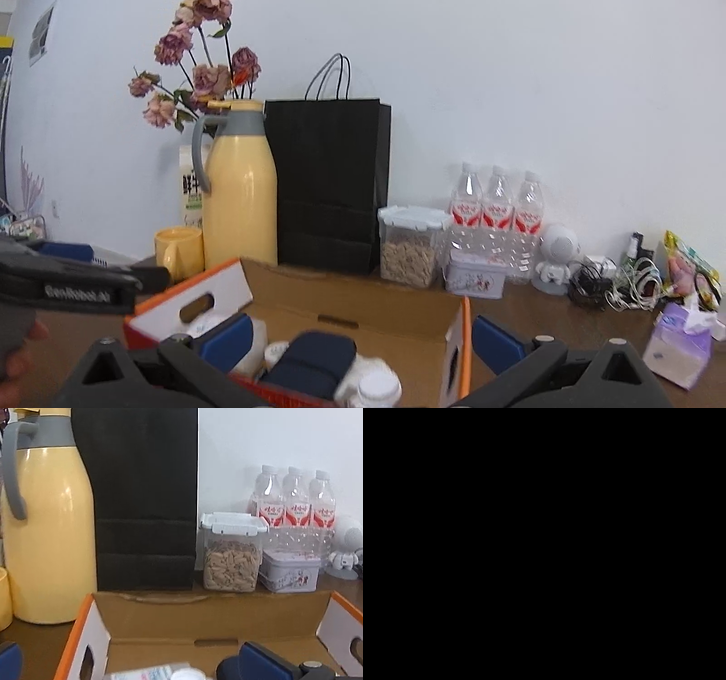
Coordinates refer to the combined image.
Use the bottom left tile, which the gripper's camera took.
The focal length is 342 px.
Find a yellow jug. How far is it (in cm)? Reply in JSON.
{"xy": [46, 530], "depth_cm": 44.5}
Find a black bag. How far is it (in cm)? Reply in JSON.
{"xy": [140, 493], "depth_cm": 57.3}
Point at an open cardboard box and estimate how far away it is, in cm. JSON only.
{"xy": [213, 618], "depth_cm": 42.1}
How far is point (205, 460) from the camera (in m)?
0.656
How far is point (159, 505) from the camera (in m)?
0.574
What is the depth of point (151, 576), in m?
0.607
